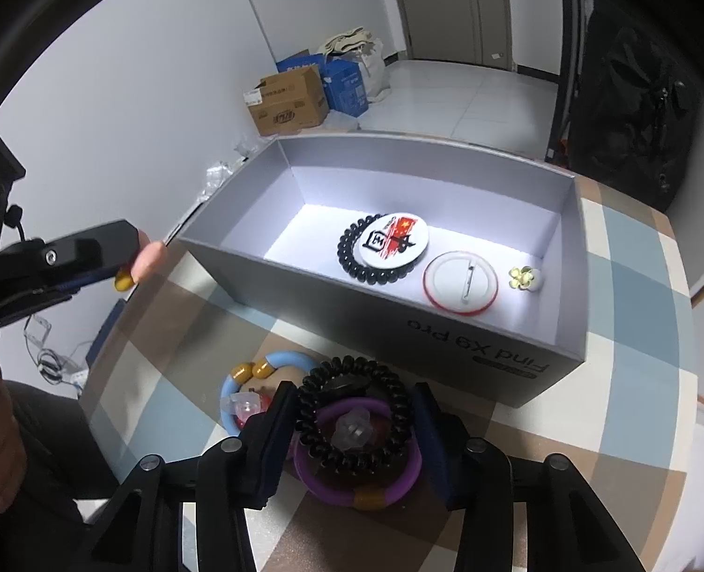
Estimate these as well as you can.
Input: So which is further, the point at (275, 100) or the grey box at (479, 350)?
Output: the point at (275, 100)
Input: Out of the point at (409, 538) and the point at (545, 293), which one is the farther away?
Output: the point at (545, 293)
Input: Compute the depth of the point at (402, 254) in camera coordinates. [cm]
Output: around 15.2 cm
